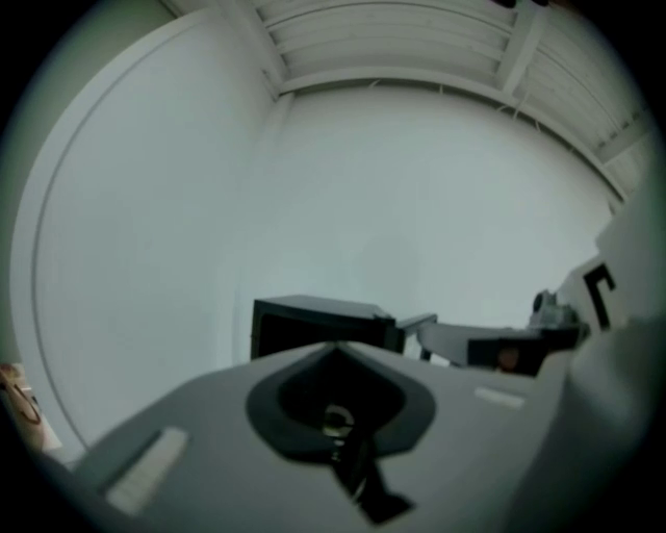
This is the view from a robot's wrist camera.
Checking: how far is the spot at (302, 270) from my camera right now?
76.1 cm.
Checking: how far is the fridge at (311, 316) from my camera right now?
36.6 cm.
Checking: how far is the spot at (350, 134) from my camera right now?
80.5 cm.
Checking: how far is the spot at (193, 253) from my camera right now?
61.2 cm.
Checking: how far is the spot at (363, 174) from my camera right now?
75.9 cm.
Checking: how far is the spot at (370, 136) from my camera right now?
77.8 cm.
